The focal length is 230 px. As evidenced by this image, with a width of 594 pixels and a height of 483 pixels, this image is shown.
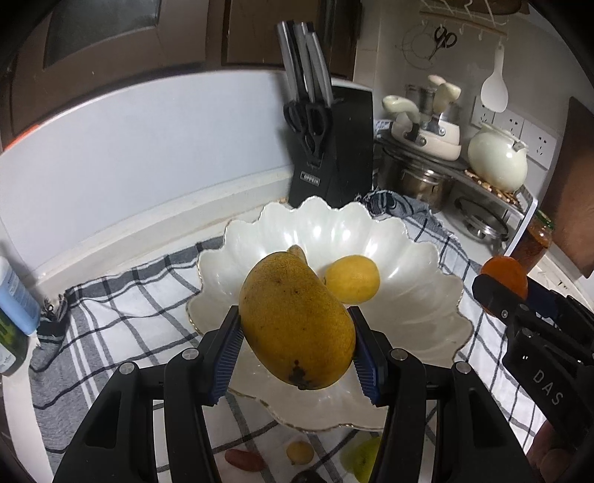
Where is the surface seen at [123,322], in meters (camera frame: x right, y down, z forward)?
(-0.211, 0.086, 0.214)

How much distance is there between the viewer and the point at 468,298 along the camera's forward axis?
0.277 metres

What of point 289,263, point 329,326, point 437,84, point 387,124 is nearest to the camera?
point 329,326

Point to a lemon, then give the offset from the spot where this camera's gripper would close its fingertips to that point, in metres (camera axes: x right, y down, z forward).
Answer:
(353, 279), offset (0.061, -0.007, 0.101)

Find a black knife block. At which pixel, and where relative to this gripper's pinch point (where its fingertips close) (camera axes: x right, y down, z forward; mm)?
(330, 149), offset (56, -191, 188)

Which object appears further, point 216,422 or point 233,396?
point 233,396

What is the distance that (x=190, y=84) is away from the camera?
0.224m

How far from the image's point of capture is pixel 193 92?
0.772 feet

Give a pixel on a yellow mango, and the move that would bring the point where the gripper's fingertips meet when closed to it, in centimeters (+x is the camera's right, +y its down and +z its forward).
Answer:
[295, 320], offset (0.1, -0.7, -4.0)

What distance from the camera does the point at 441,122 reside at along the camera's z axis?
0.342 meters

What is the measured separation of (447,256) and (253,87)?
430 mm

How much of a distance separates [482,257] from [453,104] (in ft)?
1.093

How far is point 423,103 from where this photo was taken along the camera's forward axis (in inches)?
13.68

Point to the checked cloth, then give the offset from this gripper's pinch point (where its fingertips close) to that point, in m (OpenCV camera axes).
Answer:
(123, 305), offset (-0.223, 0.034, 0.100)

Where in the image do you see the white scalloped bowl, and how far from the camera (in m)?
[420, 308], 0.241 m

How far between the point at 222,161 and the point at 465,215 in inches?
19.64

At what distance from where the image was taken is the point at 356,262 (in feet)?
0.786

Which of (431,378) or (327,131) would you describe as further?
(327,131)

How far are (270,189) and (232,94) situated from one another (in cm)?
19.2

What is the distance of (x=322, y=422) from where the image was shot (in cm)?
12.0

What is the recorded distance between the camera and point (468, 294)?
0.283 m

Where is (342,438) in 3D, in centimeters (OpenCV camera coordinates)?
(4.4, 16.8, 15.2)
